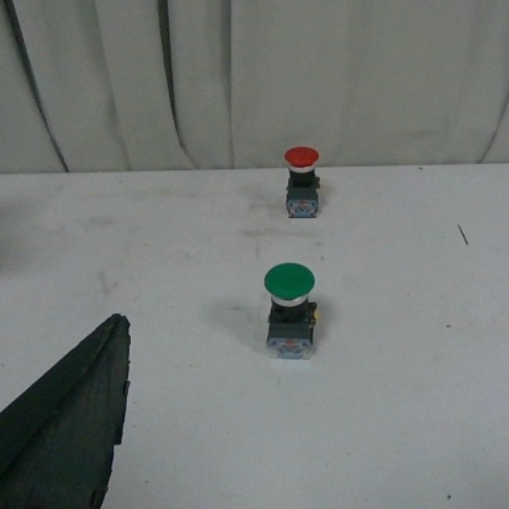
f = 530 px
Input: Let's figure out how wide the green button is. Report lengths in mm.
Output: 37
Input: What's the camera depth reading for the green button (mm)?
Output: 396
